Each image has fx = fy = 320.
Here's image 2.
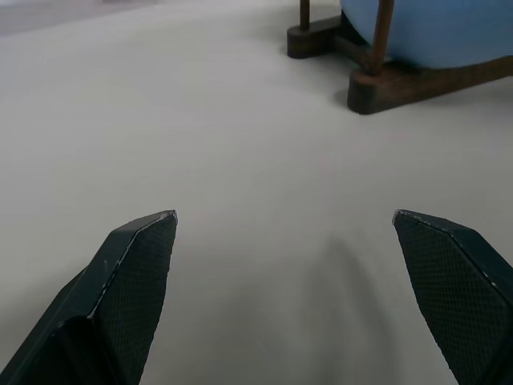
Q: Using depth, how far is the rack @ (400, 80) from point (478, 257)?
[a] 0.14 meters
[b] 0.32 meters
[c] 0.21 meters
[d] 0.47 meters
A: [a] 0.14 meters
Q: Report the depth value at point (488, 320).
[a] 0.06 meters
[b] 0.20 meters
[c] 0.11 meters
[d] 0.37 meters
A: [a] 0.06 meters
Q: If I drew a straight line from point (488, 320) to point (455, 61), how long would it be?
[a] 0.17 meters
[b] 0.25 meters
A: [a] 0.17 meters
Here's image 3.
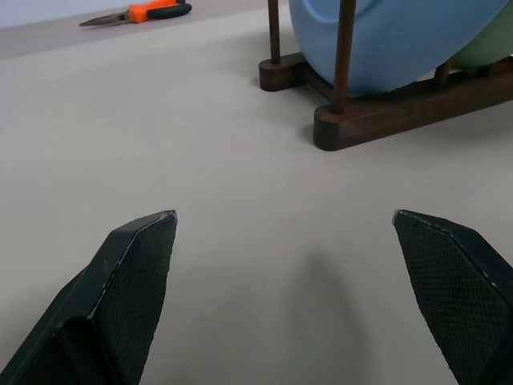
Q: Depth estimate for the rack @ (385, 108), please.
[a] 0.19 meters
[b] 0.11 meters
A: [a] 0.19 meters
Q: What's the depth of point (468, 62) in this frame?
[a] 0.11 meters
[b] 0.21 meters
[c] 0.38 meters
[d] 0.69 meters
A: [b] 0.21 meters
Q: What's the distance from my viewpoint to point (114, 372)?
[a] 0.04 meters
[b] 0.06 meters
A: [b] 0.06 meters
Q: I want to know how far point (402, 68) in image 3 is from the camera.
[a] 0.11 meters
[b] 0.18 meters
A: [b] 0.18 meters
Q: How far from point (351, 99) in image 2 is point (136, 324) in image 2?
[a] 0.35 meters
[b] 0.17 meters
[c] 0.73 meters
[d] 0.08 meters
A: [b] 0.17 meters
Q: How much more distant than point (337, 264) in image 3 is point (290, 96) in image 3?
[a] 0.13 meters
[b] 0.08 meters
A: [a] 0.13 meters
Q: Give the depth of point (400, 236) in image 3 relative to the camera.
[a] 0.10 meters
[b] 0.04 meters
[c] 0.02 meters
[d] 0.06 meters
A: [a] 0.10 meters
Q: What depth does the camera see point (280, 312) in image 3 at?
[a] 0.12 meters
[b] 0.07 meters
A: [a] 0.12 meters
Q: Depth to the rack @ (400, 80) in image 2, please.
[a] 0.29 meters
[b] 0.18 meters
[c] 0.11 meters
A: [b] 0.18 meters
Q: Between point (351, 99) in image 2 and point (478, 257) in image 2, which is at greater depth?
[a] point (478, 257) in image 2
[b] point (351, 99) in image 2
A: [b] point (351, 99) in image 2
